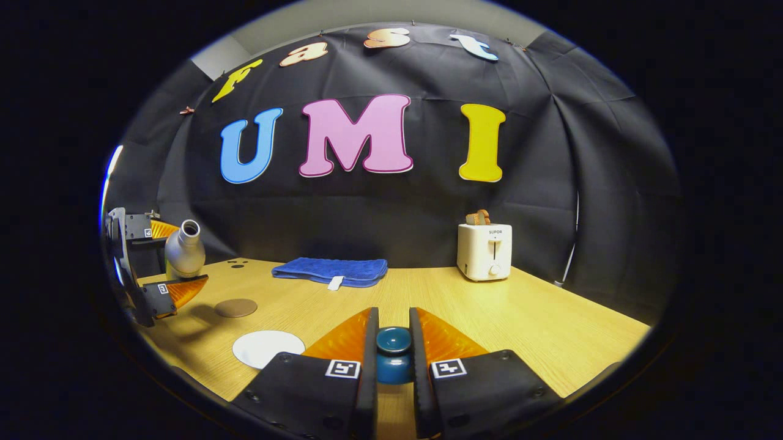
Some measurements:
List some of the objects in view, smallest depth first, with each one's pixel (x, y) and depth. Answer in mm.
white toaster: [484, 253]; 457 mm
pink letter M: [382, 120]; 538 mm
blue towel: [356, 273]; 542 mm
yellow letter I: [481, 165]; 571 mm

